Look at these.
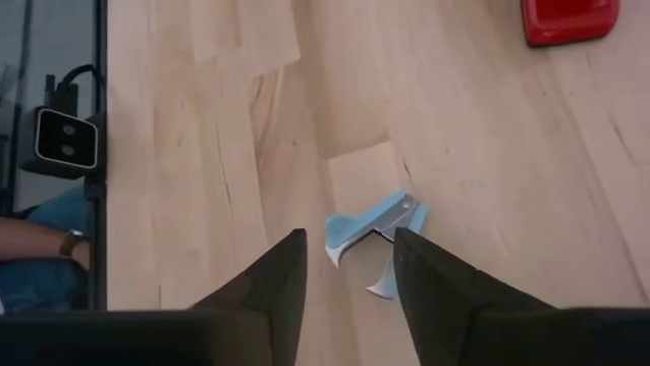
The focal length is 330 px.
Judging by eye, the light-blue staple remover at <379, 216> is 6.9 in from the camera.
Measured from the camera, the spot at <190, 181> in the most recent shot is 9.8 in away.
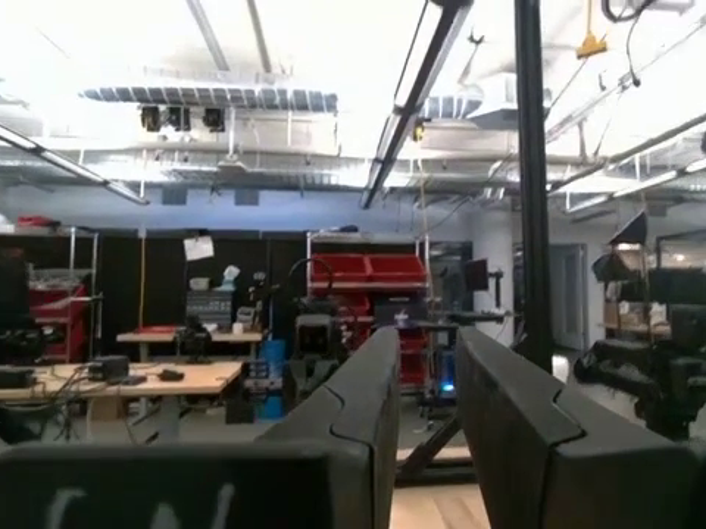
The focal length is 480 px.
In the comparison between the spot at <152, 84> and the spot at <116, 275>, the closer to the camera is the spot at <152, 84>.
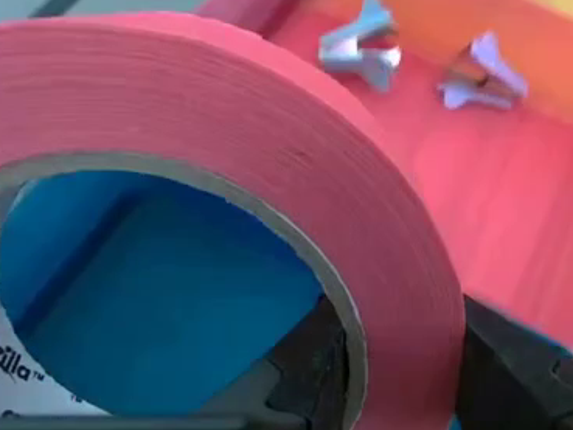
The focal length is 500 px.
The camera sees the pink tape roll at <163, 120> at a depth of 2.8 in.
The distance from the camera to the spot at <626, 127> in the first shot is 6.2 in.
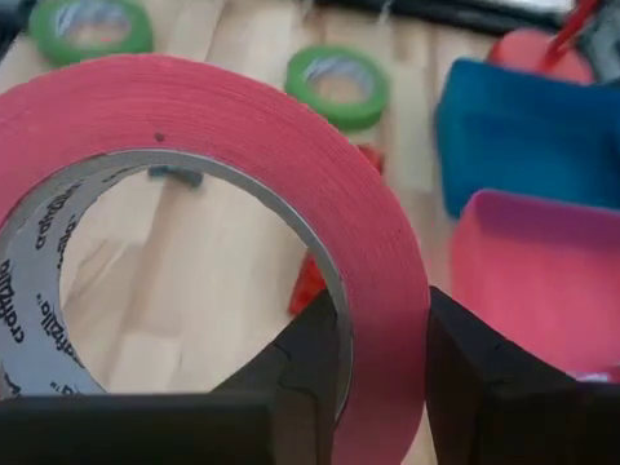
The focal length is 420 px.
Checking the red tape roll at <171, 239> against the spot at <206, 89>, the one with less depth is the spot at <206, 89>.
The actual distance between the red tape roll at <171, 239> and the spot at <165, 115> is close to 12.4 in.
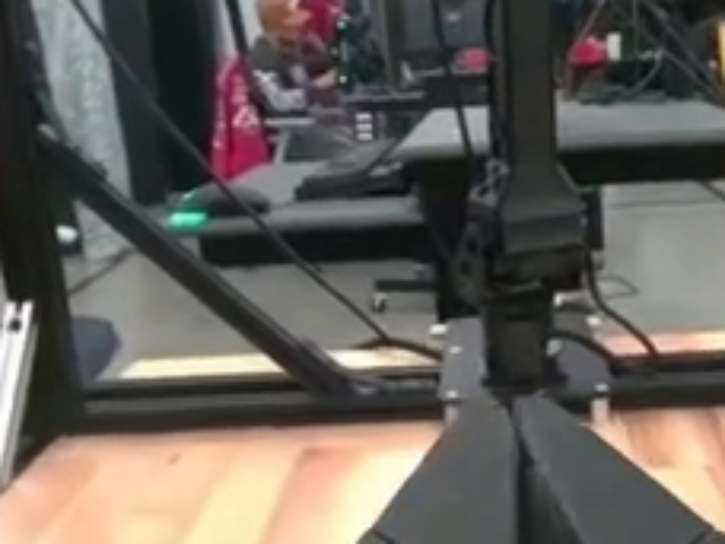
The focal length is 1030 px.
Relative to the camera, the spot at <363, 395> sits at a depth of 30.6 in.
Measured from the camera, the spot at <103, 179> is 30.2 in away.
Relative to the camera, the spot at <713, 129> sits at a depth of 48.7 in.
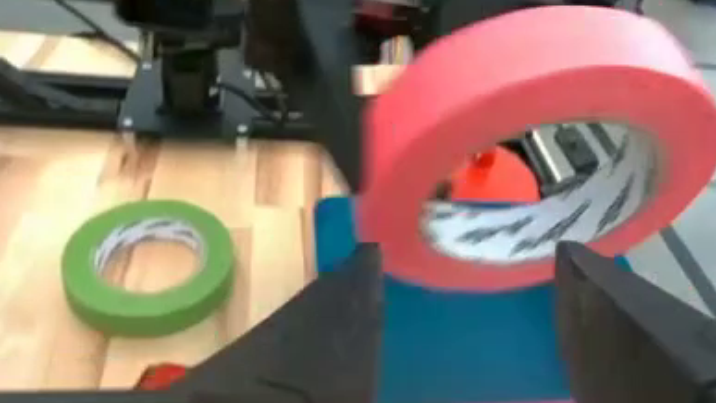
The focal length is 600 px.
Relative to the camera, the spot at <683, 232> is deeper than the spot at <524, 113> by 69.6 in.
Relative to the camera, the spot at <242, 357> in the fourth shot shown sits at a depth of 13.3 in.
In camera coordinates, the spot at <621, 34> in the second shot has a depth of 118.4 in.
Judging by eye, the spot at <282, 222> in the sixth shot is 21.6 in from the camera.
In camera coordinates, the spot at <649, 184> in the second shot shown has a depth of 187.2 in.
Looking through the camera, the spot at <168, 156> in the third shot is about 2.9 in away.
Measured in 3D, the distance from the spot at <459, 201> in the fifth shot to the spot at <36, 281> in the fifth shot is 25.2 in.
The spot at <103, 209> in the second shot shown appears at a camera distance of 203.7 in.
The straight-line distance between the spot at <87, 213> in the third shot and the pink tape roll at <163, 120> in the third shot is 8.6 in.
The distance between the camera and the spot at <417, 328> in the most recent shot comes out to 18.9 in.
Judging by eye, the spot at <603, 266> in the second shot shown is 193.5 in from the camera.
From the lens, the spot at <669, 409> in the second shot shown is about 30.2 in away.
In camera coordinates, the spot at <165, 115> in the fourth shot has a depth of 3.2 in.
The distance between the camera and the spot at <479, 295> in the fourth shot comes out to 13.1 in.
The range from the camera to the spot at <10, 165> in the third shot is 3.0 in.
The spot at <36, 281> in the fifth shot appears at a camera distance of 30.7 in.
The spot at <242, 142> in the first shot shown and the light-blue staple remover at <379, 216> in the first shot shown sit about 4.6 in from each other.
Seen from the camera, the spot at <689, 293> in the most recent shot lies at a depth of 67.0 in.
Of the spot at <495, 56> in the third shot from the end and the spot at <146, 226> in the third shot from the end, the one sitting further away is the spot at <495, 56> in the third shot from the end.
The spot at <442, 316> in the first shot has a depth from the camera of 2.9 in.
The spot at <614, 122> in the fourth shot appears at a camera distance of 19.8 in.
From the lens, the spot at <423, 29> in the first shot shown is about 8.1 in away.
